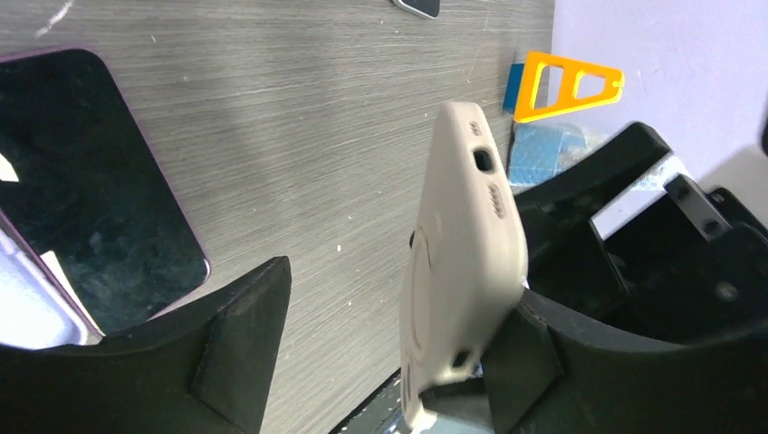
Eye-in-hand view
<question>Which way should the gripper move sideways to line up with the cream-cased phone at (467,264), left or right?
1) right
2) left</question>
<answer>1</answer>
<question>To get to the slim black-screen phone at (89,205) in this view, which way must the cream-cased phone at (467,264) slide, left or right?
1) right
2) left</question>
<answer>2</answer>
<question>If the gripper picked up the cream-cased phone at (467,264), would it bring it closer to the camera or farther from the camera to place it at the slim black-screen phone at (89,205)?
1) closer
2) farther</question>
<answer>2</answer>
